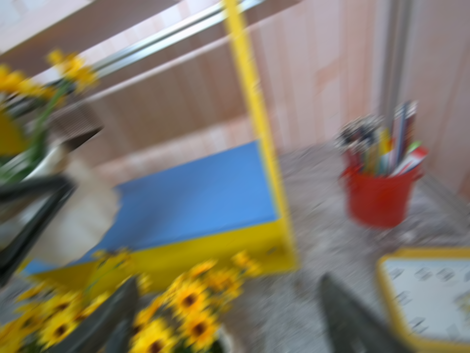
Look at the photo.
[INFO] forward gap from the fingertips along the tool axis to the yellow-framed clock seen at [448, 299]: 9 centimetres.
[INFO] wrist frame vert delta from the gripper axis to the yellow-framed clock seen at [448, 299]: 14 centimetres down.
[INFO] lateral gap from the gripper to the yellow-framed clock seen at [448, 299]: 26 centimetres to the right.
